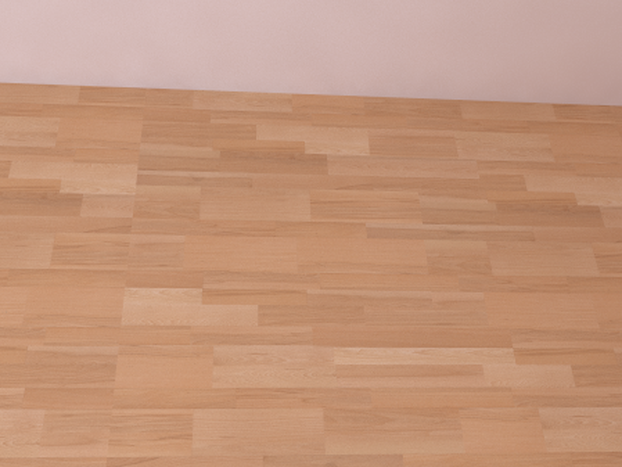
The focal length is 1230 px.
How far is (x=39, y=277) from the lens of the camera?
1.78 metres

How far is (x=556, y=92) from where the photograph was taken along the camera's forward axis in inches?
83.9

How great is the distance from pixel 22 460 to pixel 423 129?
87 cm

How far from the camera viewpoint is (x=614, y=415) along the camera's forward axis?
167cm

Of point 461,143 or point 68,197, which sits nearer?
point 68,197

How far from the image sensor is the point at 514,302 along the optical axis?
1803 millimetres

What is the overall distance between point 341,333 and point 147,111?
1.83ft

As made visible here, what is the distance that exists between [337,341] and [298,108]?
1.68 feet

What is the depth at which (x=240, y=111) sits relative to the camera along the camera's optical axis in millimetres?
2071

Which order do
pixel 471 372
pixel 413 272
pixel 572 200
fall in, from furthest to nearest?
pixel 572 200 → pixel 413 272 → pixel 471 372

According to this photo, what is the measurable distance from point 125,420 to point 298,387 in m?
0.23

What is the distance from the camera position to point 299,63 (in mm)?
2070

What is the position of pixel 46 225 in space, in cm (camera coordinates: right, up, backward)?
(-39, 1, -186)

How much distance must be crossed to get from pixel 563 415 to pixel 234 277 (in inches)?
20.0

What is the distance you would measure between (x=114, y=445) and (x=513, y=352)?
559 mm

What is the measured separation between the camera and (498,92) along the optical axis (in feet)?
6.98

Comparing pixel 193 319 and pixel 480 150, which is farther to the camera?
pixel 480 150

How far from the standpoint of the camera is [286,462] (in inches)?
62.4

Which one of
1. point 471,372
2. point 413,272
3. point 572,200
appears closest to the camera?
point 471,372

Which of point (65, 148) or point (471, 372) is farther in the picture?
point (65, 148)

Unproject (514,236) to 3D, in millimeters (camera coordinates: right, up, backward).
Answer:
(318, -5, -1903)

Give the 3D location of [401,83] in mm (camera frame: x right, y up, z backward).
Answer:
(155, 258, -2108)

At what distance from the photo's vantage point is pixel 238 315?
175cm
